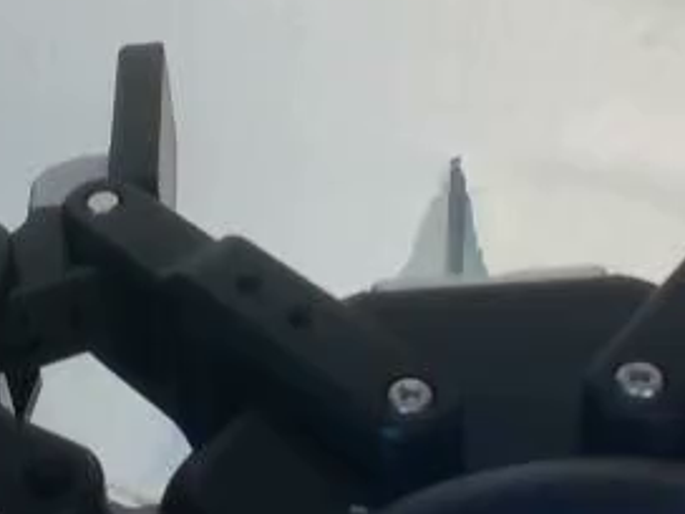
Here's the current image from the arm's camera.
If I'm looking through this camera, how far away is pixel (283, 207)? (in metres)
0.727 m
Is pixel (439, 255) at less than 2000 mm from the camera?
yep
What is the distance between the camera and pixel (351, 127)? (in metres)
0.694 m
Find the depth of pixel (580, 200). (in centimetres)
73.2 cm
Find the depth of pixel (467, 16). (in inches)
25.7 in
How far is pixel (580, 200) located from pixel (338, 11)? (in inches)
6.3 in
